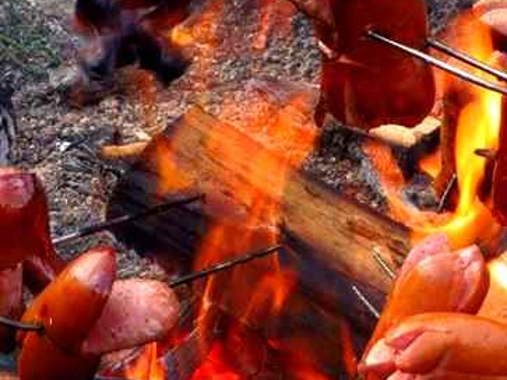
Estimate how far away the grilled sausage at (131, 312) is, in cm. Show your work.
Edges: (83, 343), (180, 315)
Physical span ~ 18.8 cm
Span in pixels = sqrt((180 - 83)**2 + (343 - 315)**2) = 101 px
Focal length ~ 1440 px
Depth = focal length * physical span / span in pixels = 1440 * 18.8 / 101 = 268.0 cm
